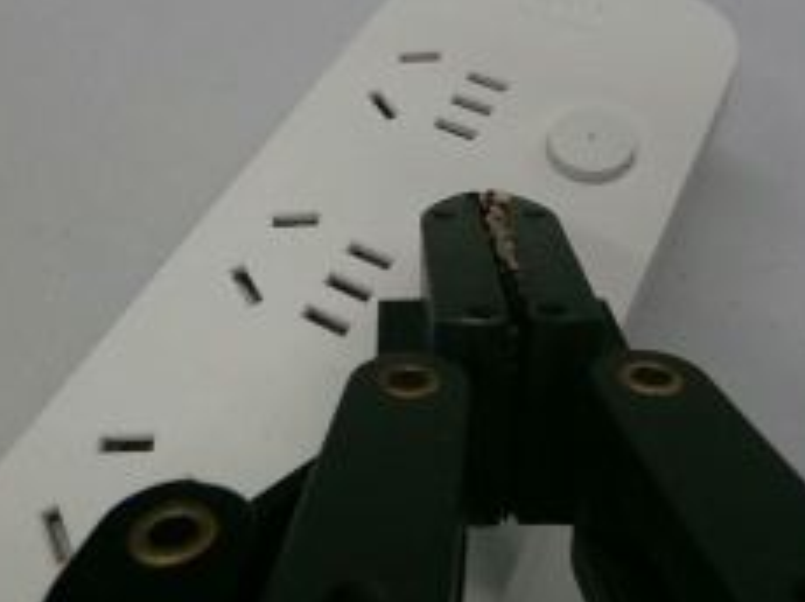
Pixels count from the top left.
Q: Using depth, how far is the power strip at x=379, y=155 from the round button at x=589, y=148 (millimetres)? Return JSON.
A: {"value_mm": 35}
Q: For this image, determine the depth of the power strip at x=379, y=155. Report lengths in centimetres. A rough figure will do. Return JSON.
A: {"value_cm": 13}
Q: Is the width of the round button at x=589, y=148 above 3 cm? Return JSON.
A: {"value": false}
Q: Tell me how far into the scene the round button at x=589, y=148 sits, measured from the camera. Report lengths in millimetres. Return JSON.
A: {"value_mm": 126}
